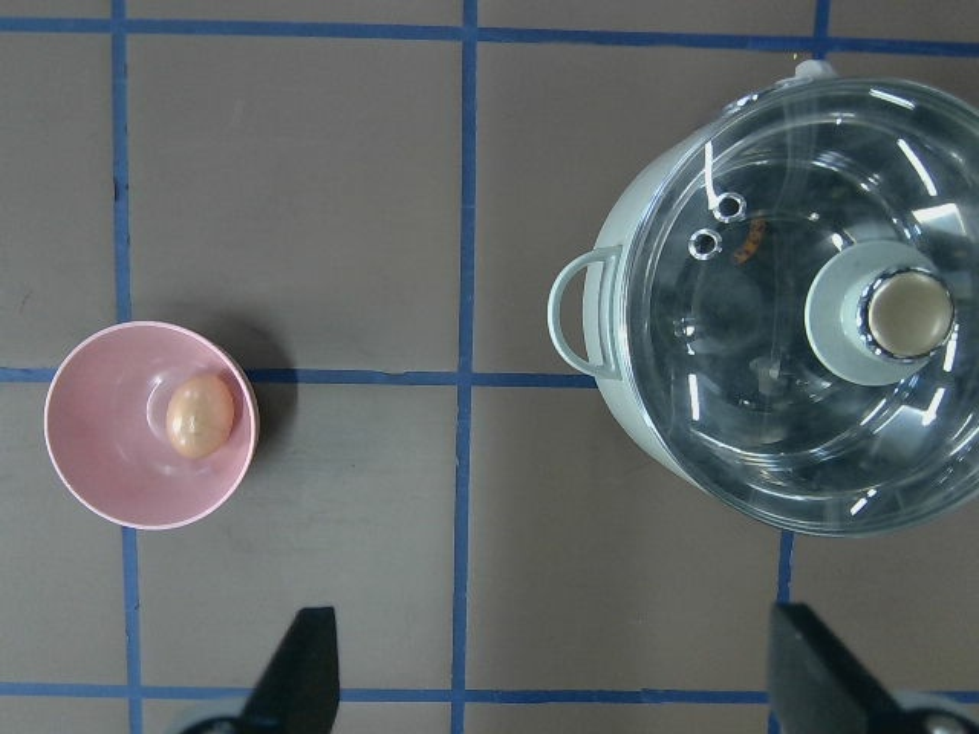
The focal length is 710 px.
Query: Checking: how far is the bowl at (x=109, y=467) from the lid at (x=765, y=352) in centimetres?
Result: roughly 44 cm
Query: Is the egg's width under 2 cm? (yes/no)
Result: no
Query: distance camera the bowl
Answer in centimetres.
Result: roughly 48 cm
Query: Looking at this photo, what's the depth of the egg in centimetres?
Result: roughly 47 cm
